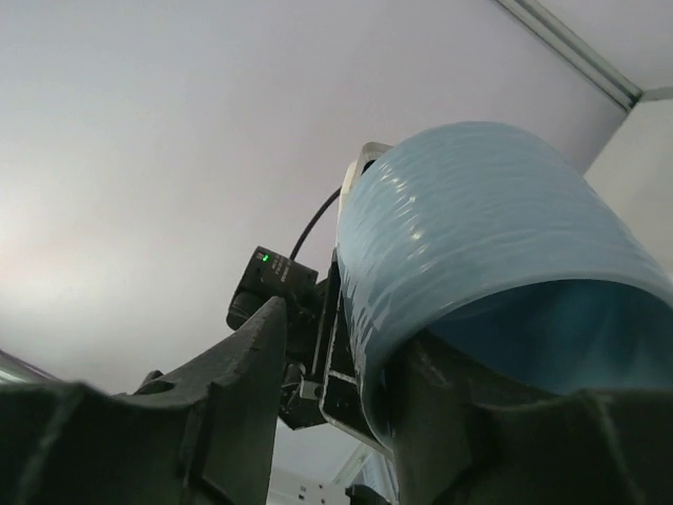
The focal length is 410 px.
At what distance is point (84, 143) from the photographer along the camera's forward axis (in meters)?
0.676

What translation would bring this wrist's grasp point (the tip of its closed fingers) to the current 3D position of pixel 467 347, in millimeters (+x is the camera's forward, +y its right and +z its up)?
(12, 52, -21)

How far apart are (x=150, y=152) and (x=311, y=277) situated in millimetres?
514

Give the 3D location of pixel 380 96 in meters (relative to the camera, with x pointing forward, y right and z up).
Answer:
(0.698, 0.069, 0.266)

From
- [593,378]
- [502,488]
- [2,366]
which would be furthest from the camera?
[2,366]

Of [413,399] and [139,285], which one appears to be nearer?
[413,399]

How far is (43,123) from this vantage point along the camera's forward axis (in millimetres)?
662

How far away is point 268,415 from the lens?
104 millimetres

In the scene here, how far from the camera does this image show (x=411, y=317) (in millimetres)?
102

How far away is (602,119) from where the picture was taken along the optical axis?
74.0 centimetres

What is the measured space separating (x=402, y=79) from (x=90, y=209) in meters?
0.581

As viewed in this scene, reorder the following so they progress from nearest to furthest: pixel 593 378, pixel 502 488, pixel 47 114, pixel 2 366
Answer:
pixel 502 488
pixel 593 378
pixel 47 114
pixel 2 366

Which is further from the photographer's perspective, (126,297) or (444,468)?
(126,297)

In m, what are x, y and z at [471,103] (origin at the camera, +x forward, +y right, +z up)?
(0.715, 0.230, 0.260)

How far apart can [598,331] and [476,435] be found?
115 millimetres

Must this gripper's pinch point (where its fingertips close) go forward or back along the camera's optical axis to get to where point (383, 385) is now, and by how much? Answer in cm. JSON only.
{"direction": "back", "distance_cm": 3.3}

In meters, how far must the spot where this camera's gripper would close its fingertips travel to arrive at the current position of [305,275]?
0.164

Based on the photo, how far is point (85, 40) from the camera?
0.635 metres

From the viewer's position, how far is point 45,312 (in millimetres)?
748

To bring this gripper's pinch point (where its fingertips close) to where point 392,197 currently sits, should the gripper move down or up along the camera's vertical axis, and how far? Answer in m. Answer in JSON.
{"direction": "up", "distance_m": 0.034}

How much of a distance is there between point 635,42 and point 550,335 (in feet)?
2.198

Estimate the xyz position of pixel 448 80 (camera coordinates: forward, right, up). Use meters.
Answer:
(0.701, 0.186, 0.295)

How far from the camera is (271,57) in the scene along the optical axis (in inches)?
26.23

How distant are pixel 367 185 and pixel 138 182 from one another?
66.7 centimetres

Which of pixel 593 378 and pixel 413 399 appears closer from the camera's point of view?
pixel 413 399

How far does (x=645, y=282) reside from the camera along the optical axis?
3.67 inches

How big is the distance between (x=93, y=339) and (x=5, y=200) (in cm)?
28.3
